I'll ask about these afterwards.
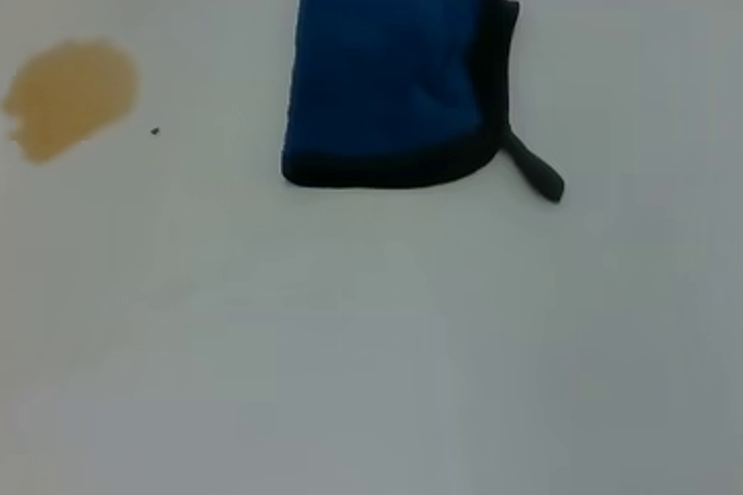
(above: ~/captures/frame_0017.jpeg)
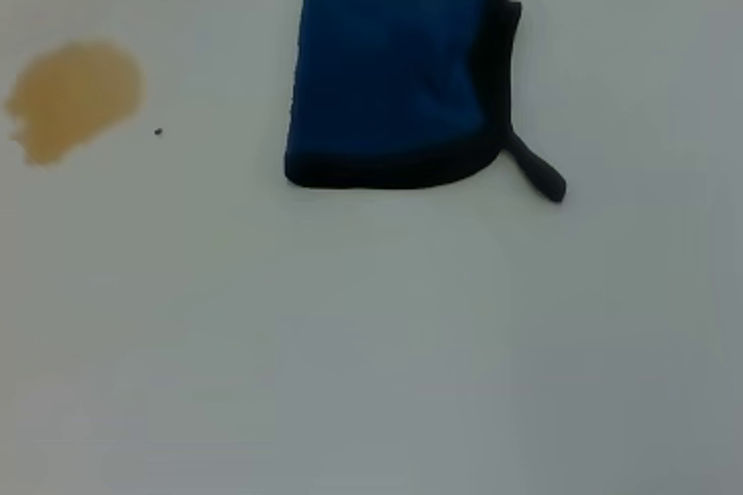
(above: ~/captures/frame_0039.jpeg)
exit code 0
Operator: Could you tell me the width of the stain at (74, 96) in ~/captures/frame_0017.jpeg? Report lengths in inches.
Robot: About 2.6 inches.
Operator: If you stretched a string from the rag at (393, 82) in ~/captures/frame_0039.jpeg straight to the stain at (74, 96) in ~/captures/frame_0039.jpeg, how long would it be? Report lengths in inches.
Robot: About 6.2 inches.
